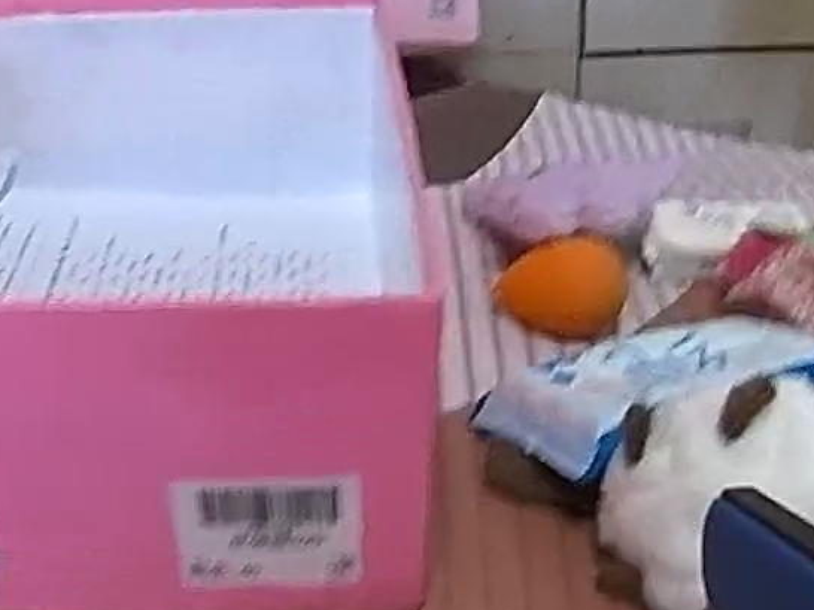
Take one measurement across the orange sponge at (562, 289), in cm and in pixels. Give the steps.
Physical span ~ 5.7 cm
Opposite edges: (494, 299), (632, 280)
Apparent span = sqrt((632 - 494)**2 + (299 - 280)**2) = 139 px
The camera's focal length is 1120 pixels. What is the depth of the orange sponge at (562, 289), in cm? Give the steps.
Depth = focal length * physical span / apparent span = 1120 * 5.7 / 139 = 45.9 cm
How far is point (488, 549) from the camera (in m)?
0.34
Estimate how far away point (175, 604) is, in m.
0.30
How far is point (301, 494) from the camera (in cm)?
28.3
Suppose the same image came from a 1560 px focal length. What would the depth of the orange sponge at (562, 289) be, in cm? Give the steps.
Depth = focal length * physical span / apparent span = 1560 * 5.7 / 139 = 64.0 cm
